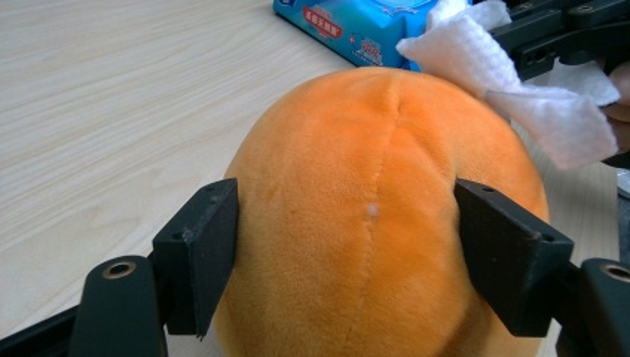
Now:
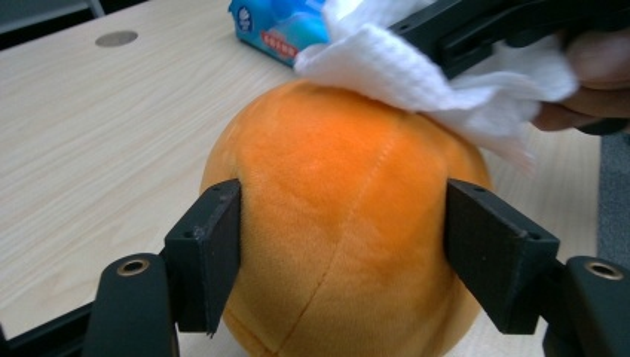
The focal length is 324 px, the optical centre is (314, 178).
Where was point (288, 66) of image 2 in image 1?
[325, 45]
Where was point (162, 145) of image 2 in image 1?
[201, 98]
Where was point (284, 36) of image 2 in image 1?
[329, 14]
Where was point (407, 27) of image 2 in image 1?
moved
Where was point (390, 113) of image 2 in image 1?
moved
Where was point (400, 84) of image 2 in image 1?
moved
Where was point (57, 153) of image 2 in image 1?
[87, 90]
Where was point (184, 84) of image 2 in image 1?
[220, 45]
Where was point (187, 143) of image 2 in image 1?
[227, 101]
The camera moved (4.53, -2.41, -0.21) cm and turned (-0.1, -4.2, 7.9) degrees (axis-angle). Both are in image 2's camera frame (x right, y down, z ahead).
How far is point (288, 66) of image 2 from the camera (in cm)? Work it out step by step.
Match in image 1: (325, 45)
Lens distortion: small
With the camera's turn undone = (325, 45) rotated by (0.1, 4.2, -7.9) degrees = (330, 42)
Shift in x = 330 - 288 = 42 px
Pixels from centre = 330 - 314 = 16 px
Depth = (focal length * move right - pixels from centre * move ahead) / shift = (324 * 4.53 - 16 * (-0.21)) / 42 = (1467.72 - (-3.36)) / 42 = 1471.08 / 42 = 35.0 cm
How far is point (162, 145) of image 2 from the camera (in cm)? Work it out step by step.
Match in image 1: (201, 98)
Lens distortion: small
With the camera's turn undone = (201, 98) rotated by (0.1, 4.2, -7.9) degrees = (217, 114)
Shift in x = 217 - 162 = 55 px
Pixels from centre = 217 - 314 = -97 px
Depth = (focal length * move right - pixels from centre * move ahead) / shift = (324 * 4.53 - (-97) * (-0.21)) / 55 = (1467.72 - 20.37) / 55 = 1447.35 / 55 = 26.3 cm
